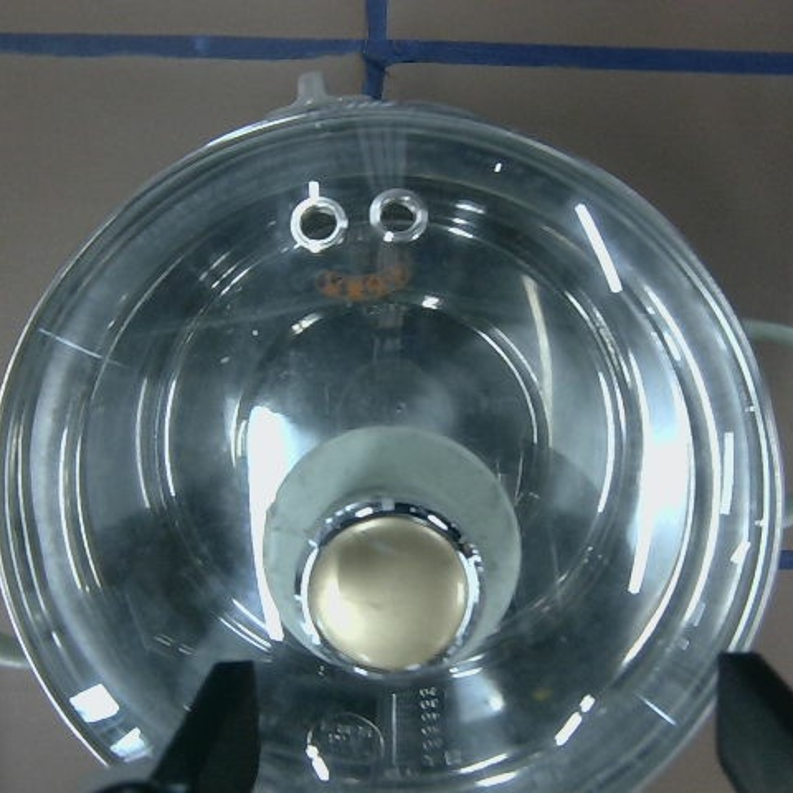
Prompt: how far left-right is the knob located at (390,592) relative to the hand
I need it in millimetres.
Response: left 20

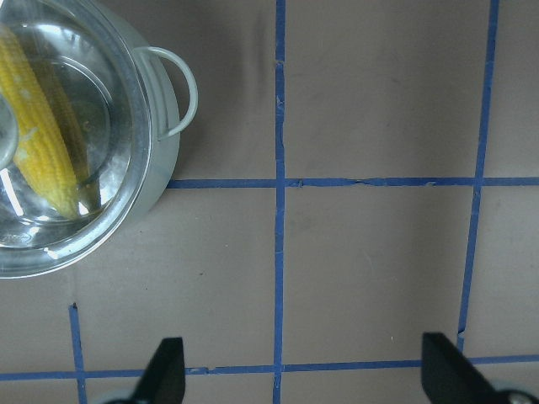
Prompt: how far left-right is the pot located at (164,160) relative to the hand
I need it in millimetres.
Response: left 108

